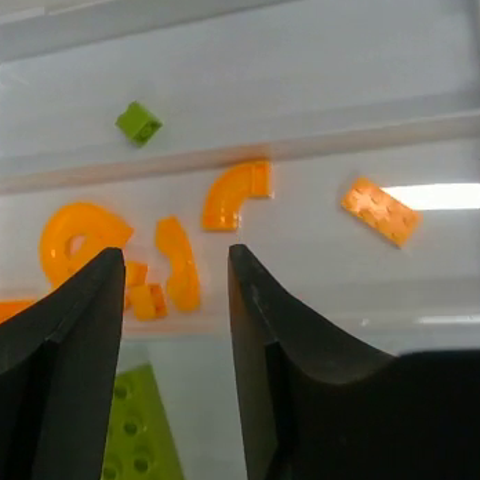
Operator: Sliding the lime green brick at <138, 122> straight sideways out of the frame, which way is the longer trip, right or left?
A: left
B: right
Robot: B
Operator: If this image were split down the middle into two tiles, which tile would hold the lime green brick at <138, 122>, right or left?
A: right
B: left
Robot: B
